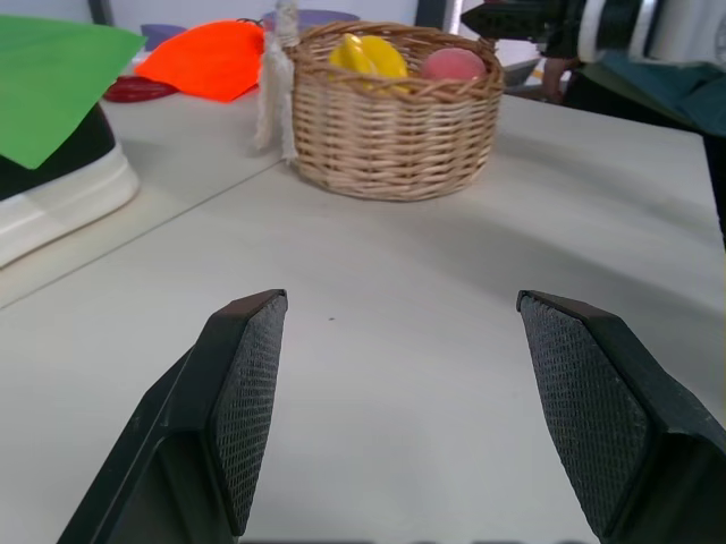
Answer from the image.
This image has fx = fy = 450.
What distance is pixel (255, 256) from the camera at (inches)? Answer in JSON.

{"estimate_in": 12.0}

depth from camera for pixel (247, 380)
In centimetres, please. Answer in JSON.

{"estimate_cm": 7.4}

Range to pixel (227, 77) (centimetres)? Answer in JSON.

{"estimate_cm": 59.2}

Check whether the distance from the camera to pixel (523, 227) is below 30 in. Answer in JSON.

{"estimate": true}

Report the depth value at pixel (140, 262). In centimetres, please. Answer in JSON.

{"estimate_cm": 29.6}

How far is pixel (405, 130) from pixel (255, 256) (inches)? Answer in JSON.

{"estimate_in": 5.8}

